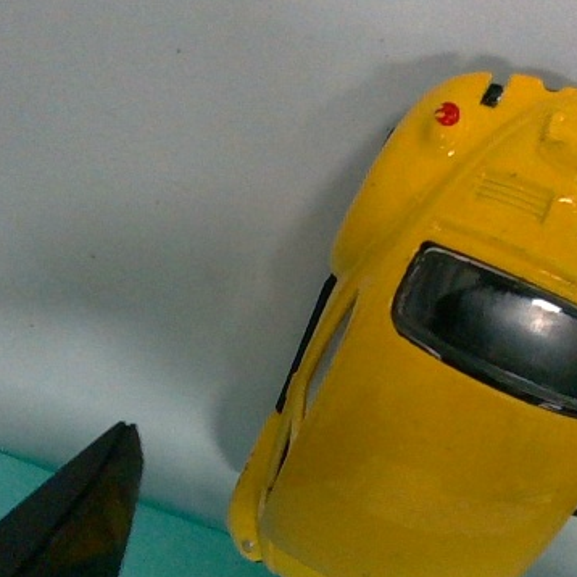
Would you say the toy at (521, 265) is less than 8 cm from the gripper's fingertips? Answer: yes
